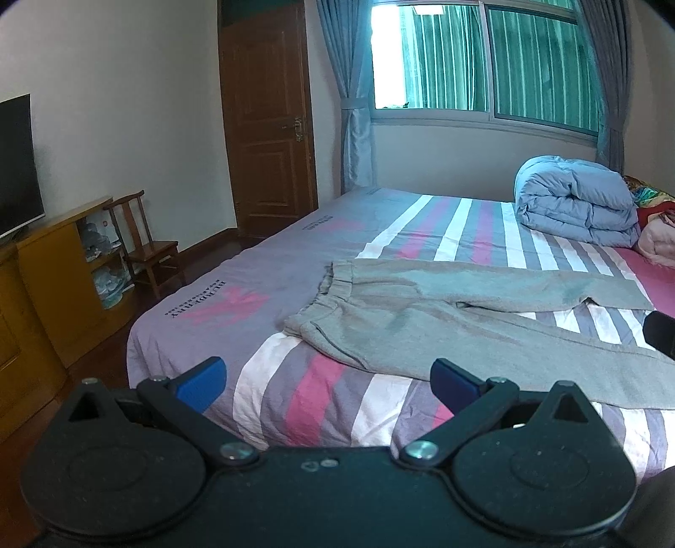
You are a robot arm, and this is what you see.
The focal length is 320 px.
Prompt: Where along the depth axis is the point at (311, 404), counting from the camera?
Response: 15.6 inches

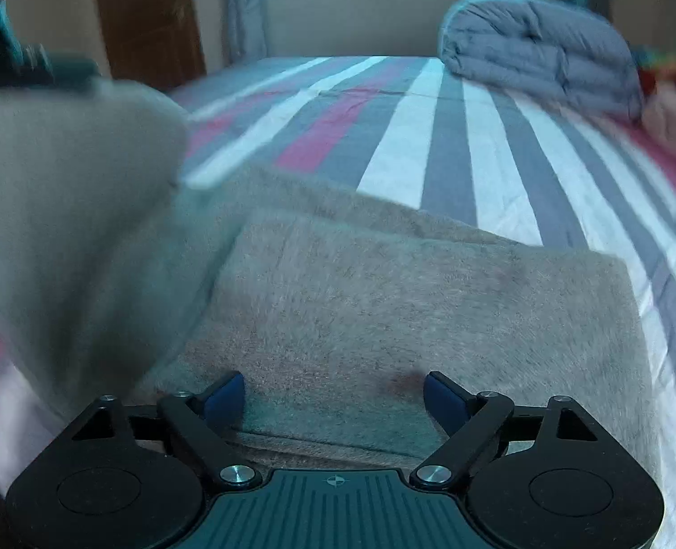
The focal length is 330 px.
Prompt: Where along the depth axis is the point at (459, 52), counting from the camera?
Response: 23.6 inches

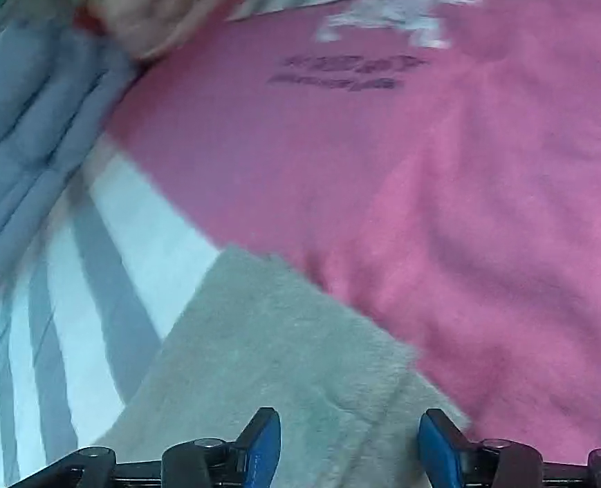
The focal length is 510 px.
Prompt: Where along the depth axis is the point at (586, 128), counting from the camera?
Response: 6.8 inches

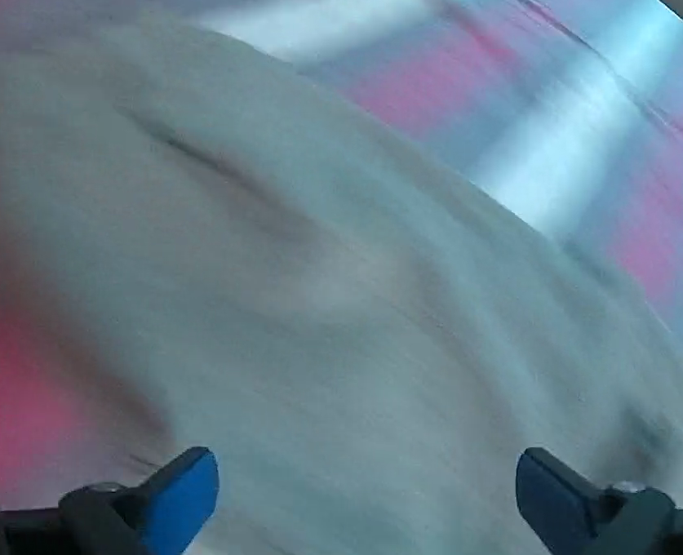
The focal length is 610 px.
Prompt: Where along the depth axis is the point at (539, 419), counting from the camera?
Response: 9.7 inches

